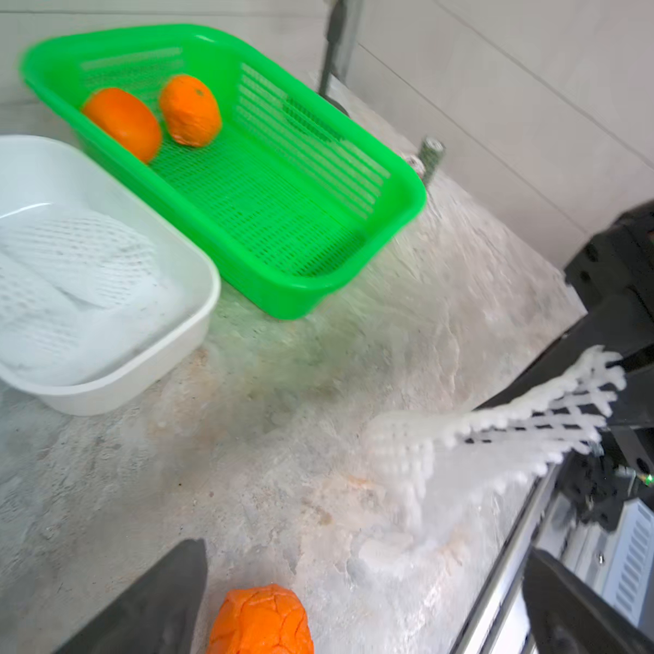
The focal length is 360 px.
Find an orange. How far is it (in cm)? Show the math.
Position in the image: (261, 618)
Opposite edges: (216, 618), (306, 618)
Span in the image = 306 − 216 = 90 px
Real span ≈ 5.3 cm
Distance = focal length × real span / span in the image = 360 × 5.3 / 90 = 21.2 cm
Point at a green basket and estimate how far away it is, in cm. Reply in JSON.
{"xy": [294, 196], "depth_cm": 48.8}
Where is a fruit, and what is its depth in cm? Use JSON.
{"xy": [120, 114], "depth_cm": 37.5}
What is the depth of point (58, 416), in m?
0.277
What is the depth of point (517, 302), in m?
0.542
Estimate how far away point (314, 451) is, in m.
0.329
